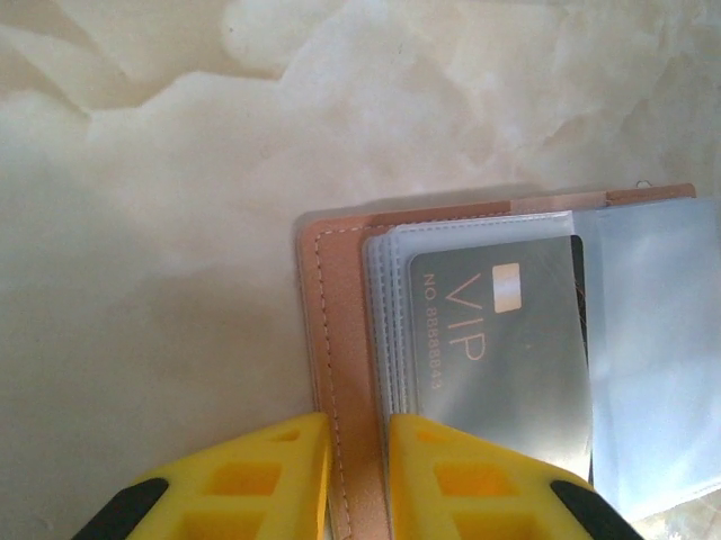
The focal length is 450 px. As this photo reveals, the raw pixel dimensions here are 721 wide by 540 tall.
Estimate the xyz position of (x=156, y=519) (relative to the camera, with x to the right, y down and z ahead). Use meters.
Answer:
(-0.025, 0.031, 0.055)

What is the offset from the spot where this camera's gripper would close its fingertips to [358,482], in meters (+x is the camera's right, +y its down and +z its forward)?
(0.000, 0.011, 0.001)

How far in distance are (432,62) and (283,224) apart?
54mm

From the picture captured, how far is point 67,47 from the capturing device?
6.8 cm

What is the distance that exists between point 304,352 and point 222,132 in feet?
0.150

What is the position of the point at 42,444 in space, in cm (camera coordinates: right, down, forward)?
(-5.0, 2.7, 7.0)

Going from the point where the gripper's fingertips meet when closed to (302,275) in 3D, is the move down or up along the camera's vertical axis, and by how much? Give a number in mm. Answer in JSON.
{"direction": "up", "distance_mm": 34}

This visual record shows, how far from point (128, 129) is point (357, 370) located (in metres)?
0.062

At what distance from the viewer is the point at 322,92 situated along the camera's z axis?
0.090 meters

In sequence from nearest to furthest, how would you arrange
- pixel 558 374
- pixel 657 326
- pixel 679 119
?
pixel 558 374
pixel 657 326
pixel 679 119

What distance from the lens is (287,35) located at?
0.282ft

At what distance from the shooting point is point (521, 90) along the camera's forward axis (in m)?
0.119

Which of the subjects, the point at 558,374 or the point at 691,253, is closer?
the point at 558,374

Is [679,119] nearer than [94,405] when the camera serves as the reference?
No

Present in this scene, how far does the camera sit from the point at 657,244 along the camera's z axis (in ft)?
0.455

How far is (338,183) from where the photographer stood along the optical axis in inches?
3.68

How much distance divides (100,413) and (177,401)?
12 millimetres

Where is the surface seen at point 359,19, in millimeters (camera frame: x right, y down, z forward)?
(1, -54, 93)

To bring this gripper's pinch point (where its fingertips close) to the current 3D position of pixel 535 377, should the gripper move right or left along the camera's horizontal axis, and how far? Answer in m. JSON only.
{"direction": "right", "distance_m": 0.045}

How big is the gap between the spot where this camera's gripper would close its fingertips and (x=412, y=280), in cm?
3.5

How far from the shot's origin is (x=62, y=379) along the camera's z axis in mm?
71

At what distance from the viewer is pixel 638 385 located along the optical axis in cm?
13.2

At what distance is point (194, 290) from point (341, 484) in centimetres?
5.1

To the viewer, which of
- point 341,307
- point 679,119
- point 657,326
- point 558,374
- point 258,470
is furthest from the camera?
point 679,119

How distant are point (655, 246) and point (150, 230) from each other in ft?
0.472

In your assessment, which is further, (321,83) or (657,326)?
(657,326)

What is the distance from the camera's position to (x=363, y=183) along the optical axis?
0.316ft
